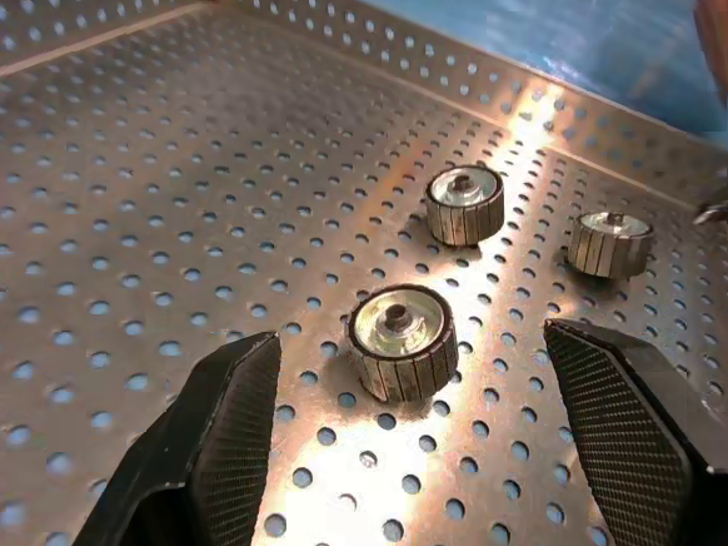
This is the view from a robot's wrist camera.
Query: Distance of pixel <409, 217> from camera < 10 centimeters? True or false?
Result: False
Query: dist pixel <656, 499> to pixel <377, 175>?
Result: Approx. 22.1 centimeters
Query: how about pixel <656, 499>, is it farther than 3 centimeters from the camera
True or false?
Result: True
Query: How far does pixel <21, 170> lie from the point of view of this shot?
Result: Approx. 22.1 centimeters
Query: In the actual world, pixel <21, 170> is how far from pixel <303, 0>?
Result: Approx. 22.7 centimeters
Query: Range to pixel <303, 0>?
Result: Approx. 35.1 centimeters
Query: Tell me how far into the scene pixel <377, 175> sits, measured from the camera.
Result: Approx. 26.8 centimeters
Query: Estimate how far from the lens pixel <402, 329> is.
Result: Approx. 17.1 centimeters
